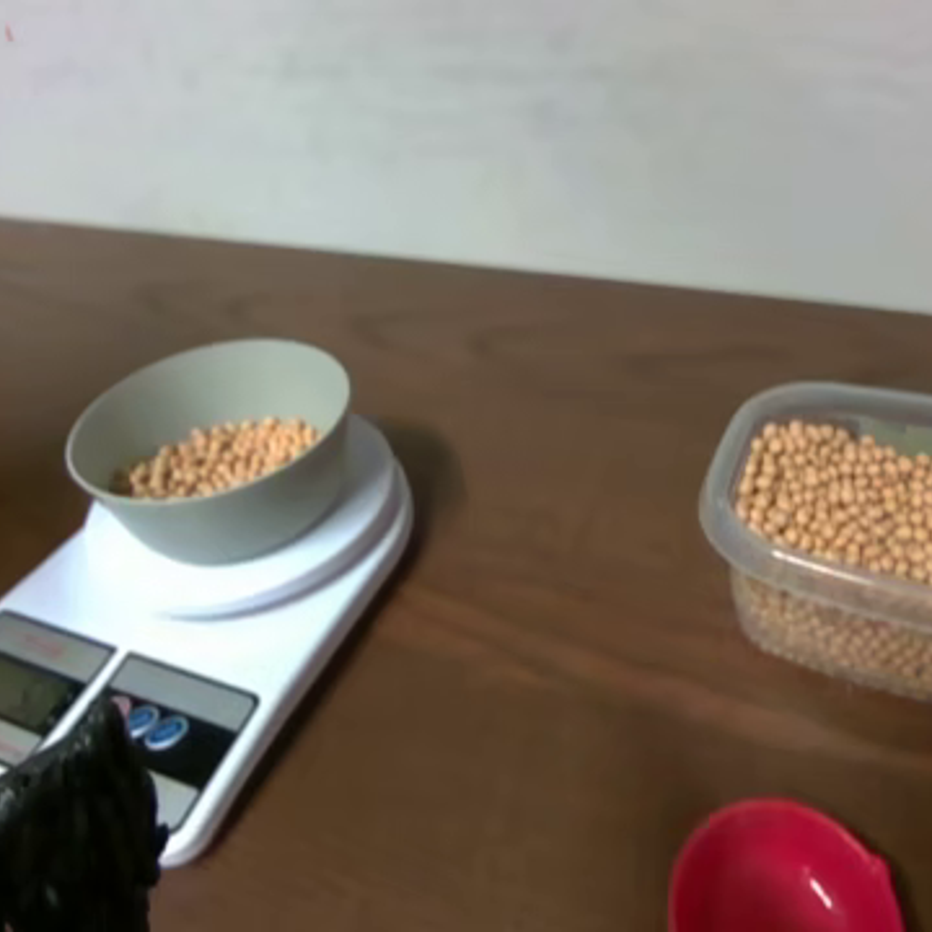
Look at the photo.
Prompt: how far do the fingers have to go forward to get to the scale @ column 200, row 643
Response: 20.6 centimetres

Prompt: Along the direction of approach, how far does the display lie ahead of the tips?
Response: 19.6 centimetres

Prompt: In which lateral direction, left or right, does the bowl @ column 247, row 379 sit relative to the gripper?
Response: left

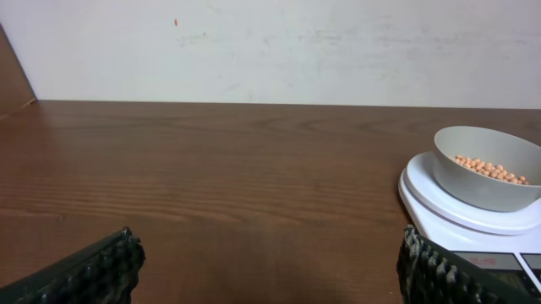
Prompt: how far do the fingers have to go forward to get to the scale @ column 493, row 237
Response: 13.9 centimetres

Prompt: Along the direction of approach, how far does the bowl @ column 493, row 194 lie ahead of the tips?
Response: 15.1 centimetres

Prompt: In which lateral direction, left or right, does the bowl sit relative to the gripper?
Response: right

